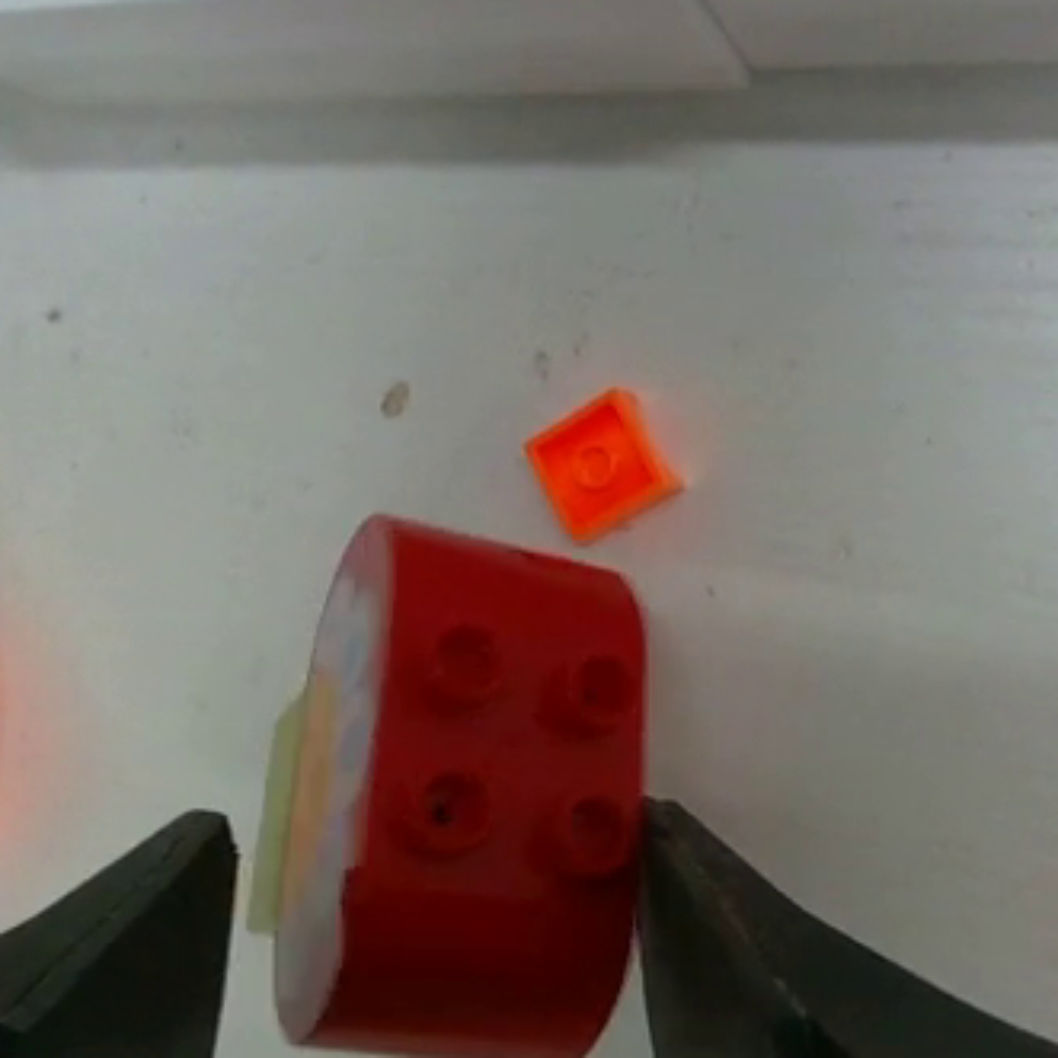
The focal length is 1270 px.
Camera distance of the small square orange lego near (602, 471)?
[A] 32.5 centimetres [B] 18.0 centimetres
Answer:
B
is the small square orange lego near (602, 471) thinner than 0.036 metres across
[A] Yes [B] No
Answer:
A
